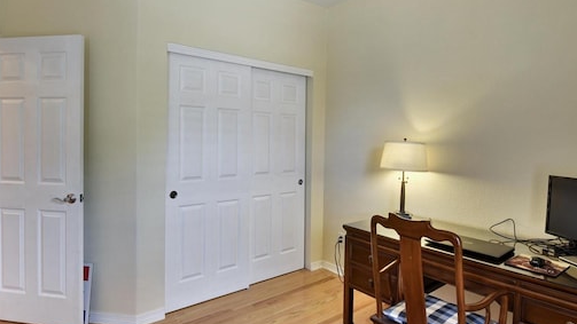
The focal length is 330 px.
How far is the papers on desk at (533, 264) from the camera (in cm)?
164.1
